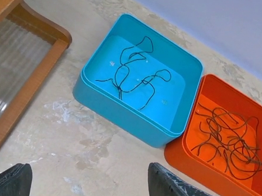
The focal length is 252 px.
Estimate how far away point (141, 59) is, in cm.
49.7
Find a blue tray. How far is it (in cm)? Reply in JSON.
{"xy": [125, 109], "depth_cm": 37.9}
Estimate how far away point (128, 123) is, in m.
0.404
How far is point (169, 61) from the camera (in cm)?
50.0
